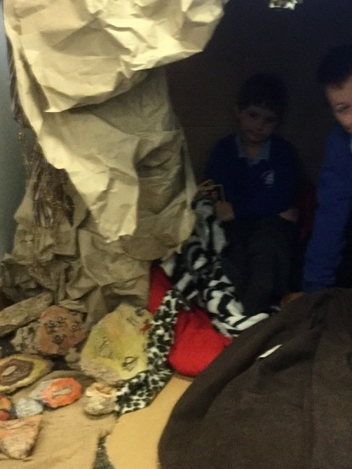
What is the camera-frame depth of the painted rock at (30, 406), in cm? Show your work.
Edges: (13, 407), (43, 407)
Actual size across the view ≈ 5.8 cm
Size in the image = 43 - 13 = 30 px
Focal length ≈ 680 px
Depth = focal length * actual size / size in the image = 680 * 5.8 / 30 = 131.5 cm
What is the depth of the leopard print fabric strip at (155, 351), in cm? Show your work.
Edges: (177, 291), (118, 415)
Actual size across the view ≈ 28.8 cm
Size in the image = sqrt((177 - 118)^2 + (415 - 291)^2) = 137 px
Depth = focal length * actual size / size in the image = 680 * 28.8 / 137 = 142.9 cm
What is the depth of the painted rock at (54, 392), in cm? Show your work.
Edges: (32, 391), (83, 391)
Actual size across the view ≈ 10.2 cm
Size in the image = 83 - 32 = 51 px
Depth = focal length * actual size / size in the image = 680 * 10.2 / 51 = 136.0 cm
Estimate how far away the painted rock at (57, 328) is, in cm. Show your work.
Edges: (34, 331), (86, 331)
Actual size across the view ≈ 11.5 cm
Size in the image = 86 - 34 = 52 px
Depth = focal length * actual size / size in the image = 680 * 11.5 / 52 = 150.4 cm
